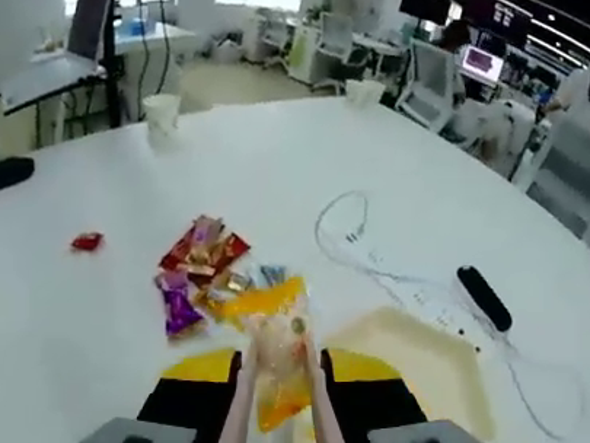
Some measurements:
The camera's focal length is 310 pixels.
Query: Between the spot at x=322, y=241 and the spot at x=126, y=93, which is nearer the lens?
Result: the spot at x=322, y=241
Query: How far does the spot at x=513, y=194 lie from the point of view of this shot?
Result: 65.3 cm
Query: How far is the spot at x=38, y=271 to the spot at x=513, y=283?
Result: 67.8 cm
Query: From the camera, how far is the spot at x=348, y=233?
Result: 43.3 cm
